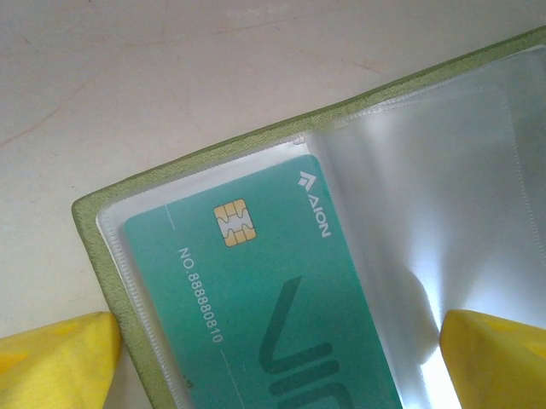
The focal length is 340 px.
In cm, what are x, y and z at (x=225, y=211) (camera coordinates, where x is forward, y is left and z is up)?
(9.3, 1.3, -0.2)

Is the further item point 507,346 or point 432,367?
point 432,367

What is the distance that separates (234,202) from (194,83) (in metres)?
0.038

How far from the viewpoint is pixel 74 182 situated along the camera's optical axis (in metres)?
0.096

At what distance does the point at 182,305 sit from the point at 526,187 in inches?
4.58

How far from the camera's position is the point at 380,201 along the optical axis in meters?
0.102

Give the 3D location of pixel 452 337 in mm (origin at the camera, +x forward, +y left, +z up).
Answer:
(87, -47, -35)

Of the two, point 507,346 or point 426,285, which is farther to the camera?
point 426,285

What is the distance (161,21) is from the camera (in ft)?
0.318

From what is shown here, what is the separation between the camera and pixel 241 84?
0.100 metres

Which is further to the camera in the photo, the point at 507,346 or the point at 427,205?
the point at 427,205

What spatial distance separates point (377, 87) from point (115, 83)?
0.079 meters

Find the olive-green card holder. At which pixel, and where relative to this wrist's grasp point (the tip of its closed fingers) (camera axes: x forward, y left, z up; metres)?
[196, 158], offset (0.005, 0.024, 0.048)

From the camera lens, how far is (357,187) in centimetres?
10.1

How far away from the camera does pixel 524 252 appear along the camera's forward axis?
0.111 m

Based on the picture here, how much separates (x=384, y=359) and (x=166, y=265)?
6.9cm

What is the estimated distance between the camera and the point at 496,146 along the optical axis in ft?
0.357

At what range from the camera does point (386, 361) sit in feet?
0.326
